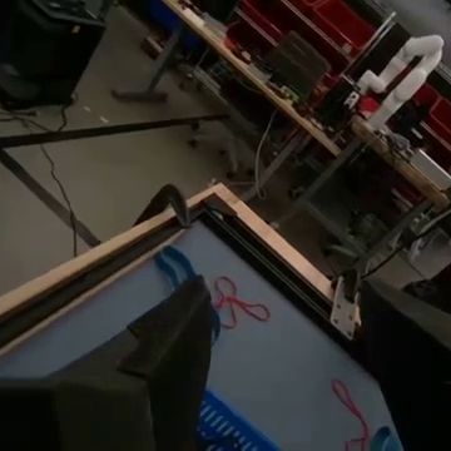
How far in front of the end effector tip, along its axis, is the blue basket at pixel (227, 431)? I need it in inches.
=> Something like 7.2in.
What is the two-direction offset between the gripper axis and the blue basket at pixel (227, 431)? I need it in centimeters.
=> It's 3.4cm to the left and 24.0cm down.
